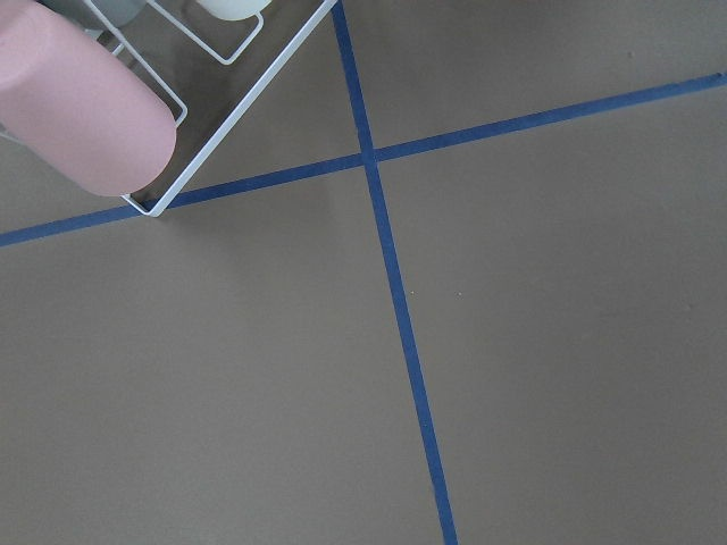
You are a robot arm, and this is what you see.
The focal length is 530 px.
Kindly provide the distance between point (424, 136) and point (230, 181). Report lengths in millimeters.
152
Does the gap between the lens and point (230, 181) exceed 500 mm? Reply YES or NO.
NO
What's the straight distance from point (702, 250) over to point (693, 521) (millimeters)?
199
Let me check the distance from point (50, 234) to point (416, 86). Report lengths in millimeters.
305
Please tell me the depth of point (416, 86) as seen from the camera. Report lengths in millimeters.
399
Guess how far point (702, 250) is from the lens. Report lengths in millimeters.
387
